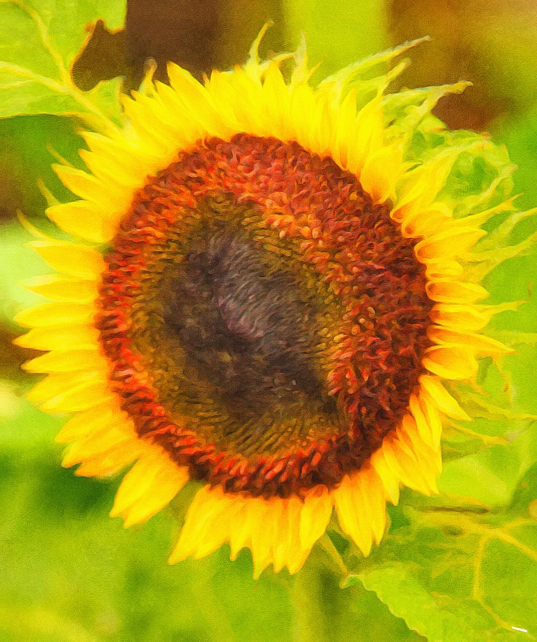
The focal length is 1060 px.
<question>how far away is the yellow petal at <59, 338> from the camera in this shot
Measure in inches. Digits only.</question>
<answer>16.6</answer>
